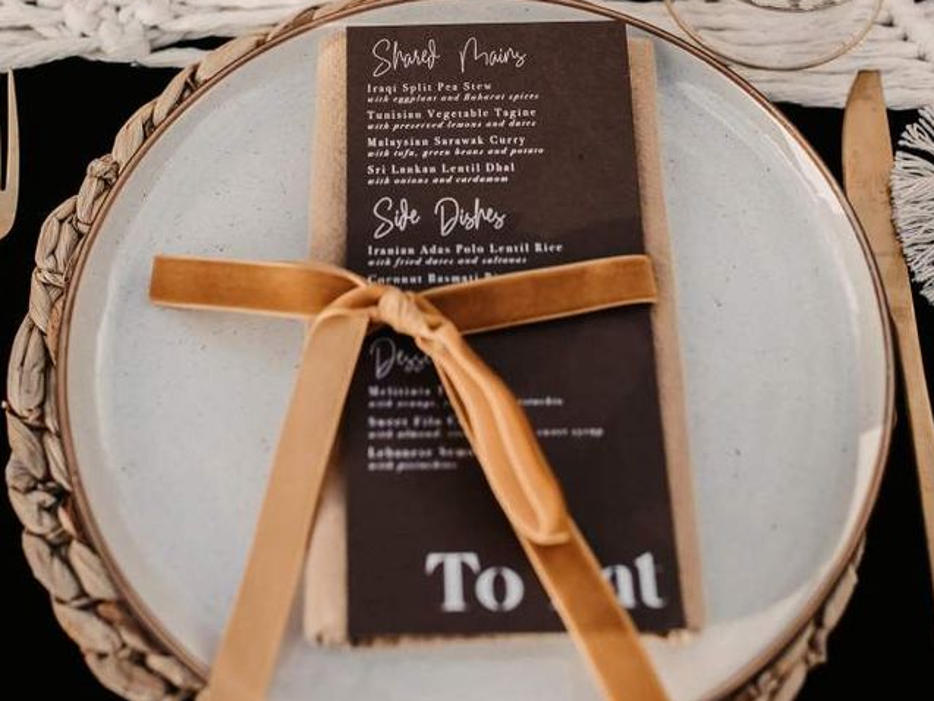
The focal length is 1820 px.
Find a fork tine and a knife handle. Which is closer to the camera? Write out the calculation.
Fork tine: pixel (10, 134), depth ≈ 69.8 cm
Knife handle: pixel (933, 496), depth ≈ 63.3 cm
Depths: 63.3 < 69.8
Answer: knife handle
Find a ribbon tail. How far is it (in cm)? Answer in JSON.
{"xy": [584, 603], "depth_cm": 57.4}
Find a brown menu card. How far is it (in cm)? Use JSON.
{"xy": [579, 382], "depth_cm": 61.4}
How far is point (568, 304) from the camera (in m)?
0.619
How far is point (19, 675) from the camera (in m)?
0.622
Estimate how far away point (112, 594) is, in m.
0.592
